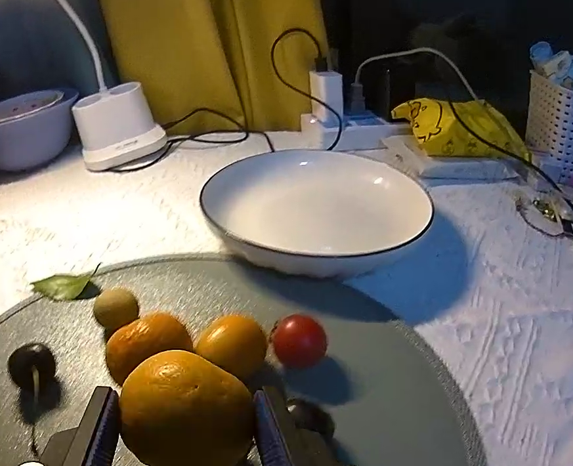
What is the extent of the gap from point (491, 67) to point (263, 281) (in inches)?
21.96

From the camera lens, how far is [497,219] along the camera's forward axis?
0.336 m

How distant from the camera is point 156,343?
0.550 ft

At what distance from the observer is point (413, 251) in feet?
0.961

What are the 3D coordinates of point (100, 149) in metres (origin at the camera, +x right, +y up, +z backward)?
(-0.218, 0.107, -0.446)

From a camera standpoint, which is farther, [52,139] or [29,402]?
[52,139]

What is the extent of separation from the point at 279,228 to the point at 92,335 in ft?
0.514

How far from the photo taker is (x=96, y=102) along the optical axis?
17.54 inches

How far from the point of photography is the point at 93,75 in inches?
17.21

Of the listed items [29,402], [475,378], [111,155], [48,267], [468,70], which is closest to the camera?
[29,402]

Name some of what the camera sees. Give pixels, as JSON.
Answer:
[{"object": "white bowl", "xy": [407, 229]}]

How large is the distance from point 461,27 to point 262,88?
1.092 ft

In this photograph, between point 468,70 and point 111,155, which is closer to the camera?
point 111,155

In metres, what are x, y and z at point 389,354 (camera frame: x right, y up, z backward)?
(0.059, -0.063, -0.211)

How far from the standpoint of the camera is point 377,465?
0.156 meters

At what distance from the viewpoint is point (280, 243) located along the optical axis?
0.289 m

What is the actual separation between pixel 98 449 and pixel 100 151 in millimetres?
432

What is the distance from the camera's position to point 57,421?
16.3cm
